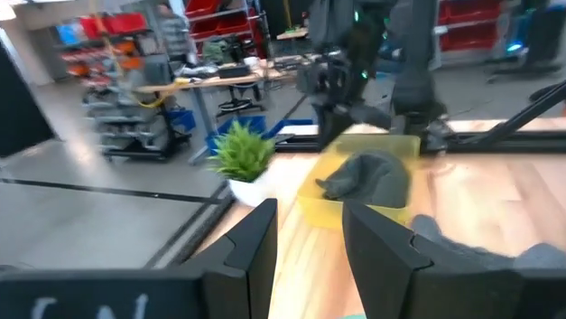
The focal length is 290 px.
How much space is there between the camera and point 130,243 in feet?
6.683

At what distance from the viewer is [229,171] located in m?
0.571

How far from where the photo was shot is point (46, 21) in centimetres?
489.6

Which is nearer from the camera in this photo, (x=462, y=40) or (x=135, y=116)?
(x=135, y=116)

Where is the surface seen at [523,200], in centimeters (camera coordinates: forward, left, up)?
(49.5, -41.4, -7.0)

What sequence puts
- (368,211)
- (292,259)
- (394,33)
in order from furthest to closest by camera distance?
(394,33)
(292,259)
(368,211)

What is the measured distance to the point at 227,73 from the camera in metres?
2.468

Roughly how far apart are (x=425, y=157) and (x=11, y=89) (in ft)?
17.450

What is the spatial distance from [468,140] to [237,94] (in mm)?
3668

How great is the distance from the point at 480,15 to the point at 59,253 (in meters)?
5.225

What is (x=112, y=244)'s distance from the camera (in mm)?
2062

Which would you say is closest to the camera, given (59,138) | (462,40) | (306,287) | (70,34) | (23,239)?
(306,287)

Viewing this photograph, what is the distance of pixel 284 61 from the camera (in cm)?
247.7

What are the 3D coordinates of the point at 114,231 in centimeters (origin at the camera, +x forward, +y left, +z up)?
(221.3, 128.6, -55.1)

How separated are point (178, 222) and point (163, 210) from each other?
0.278m

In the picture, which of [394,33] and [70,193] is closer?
[394,33]

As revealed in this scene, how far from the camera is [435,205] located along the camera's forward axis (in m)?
0.524

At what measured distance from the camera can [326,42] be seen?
0.372 metres

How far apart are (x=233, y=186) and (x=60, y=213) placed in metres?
2.778

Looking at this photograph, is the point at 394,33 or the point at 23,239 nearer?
the point at 394,33

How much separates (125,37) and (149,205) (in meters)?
1.561

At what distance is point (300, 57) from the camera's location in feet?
8.337

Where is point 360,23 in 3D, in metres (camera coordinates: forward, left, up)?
(0.365, -0.097, 0.169)
